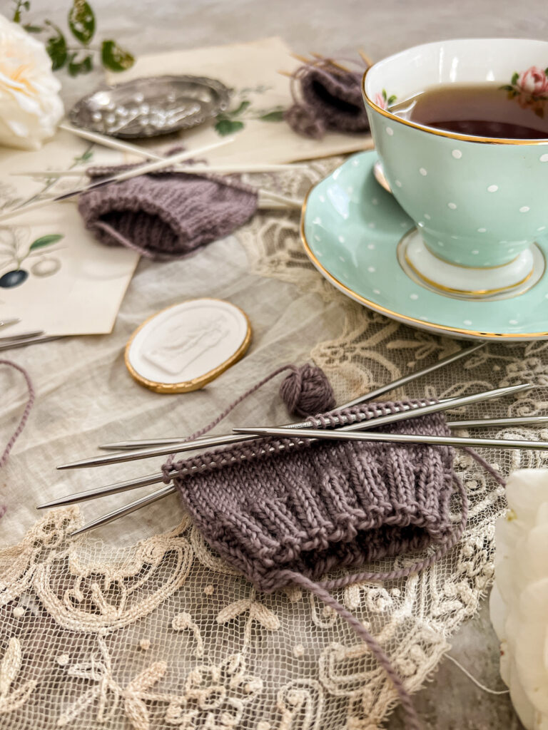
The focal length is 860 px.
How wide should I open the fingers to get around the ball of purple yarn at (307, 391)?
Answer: 22 millimeters
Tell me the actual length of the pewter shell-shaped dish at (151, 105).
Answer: 103 millimeters
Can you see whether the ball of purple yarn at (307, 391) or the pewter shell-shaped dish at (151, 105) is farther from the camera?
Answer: The pewter shell-shaped dish
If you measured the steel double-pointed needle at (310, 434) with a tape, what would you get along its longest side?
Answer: 180 millimeters
